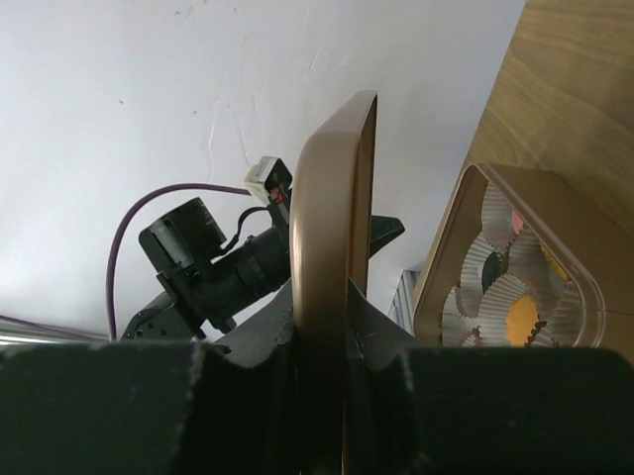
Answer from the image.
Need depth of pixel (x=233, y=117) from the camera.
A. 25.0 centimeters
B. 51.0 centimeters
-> B.
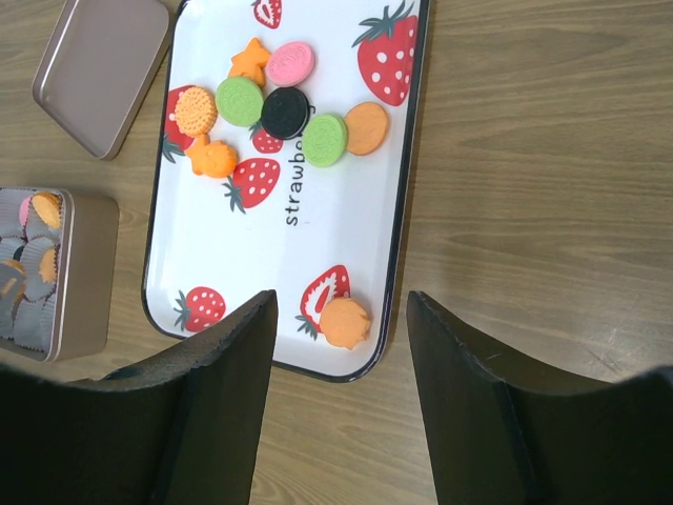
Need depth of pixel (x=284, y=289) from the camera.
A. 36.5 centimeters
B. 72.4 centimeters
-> A.
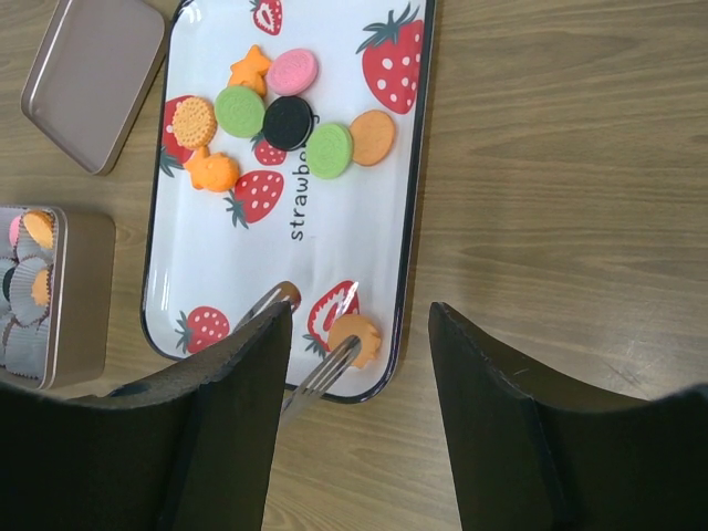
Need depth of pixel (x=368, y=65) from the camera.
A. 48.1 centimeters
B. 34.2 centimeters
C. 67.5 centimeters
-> B.
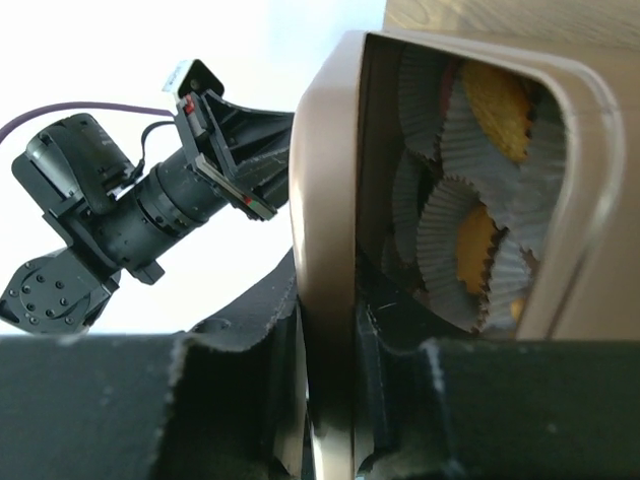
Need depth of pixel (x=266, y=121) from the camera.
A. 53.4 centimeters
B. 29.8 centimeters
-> B.
